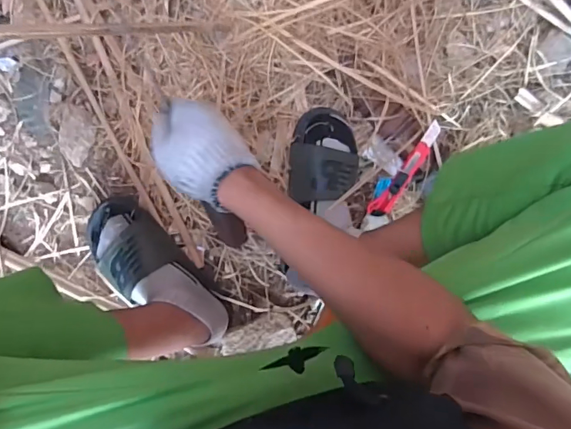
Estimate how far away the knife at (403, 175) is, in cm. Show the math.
Opposite edges: (436, 118), (370, 218)
Actual size across the line of sight ≈ 19.1 cm
Apparent size = √((436 − 370)² + (218 − 118)²) = 120 px
Focal length ≈ 440 px
Depth = focal length × actual size ÷ apparent size = 440 × 19.1 ÷ 120 = 70.0 cm
